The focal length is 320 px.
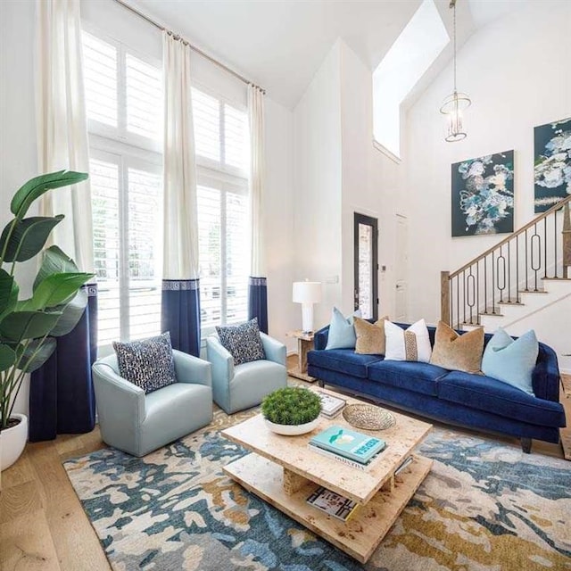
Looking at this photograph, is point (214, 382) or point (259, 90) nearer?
point (214, 382)

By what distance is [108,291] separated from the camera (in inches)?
124

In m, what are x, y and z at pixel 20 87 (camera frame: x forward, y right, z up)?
(2.62, -2.17, 1.62)

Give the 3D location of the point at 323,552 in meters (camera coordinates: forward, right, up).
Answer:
(1.60, 0.19, -1.34)

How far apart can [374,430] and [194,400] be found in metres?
1.54

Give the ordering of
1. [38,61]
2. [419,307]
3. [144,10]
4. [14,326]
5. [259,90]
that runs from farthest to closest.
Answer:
[419,307]
[259,90]
[144,10]
[38,61]
[14,326]

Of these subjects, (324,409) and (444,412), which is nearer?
(324,409)

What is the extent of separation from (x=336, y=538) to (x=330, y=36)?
5.59 metres

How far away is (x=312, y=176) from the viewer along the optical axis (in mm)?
5133

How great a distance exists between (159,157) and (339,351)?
2.94m

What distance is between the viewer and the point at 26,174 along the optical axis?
2.67 meters

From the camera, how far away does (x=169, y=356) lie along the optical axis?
303 centimetres

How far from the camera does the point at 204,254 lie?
404cm

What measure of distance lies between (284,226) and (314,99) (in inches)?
79.5

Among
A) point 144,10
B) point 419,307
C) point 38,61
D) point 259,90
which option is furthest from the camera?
point 419,307

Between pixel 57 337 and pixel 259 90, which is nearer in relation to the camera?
pixel 57 337

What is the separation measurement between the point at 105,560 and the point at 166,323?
7.04 ft

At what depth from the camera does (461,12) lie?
5195mm

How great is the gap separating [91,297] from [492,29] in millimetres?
7475

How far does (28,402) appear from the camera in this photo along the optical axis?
8.79 feet

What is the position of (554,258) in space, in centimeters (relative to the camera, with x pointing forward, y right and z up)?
(506, 425, 43)

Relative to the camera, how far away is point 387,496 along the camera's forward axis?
185 cm

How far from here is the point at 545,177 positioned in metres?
5.12
